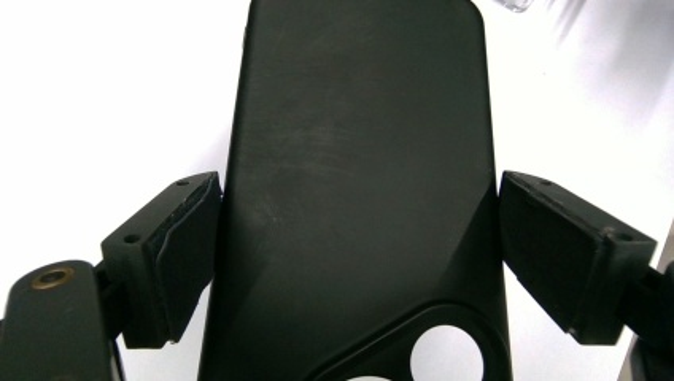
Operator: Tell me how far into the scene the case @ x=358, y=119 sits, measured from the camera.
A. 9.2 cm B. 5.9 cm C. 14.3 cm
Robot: A
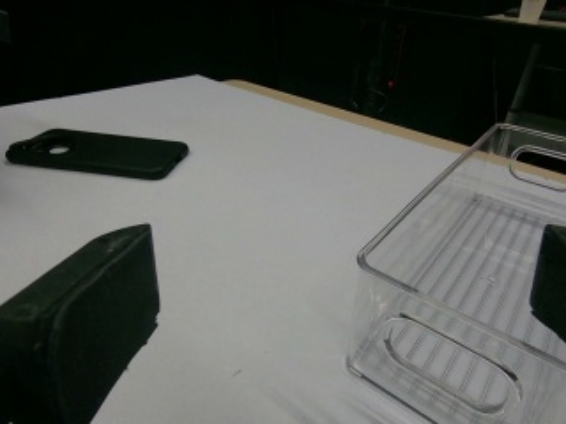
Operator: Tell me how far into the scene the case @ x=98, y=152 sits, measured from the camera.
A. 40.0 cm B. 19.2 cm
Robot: A
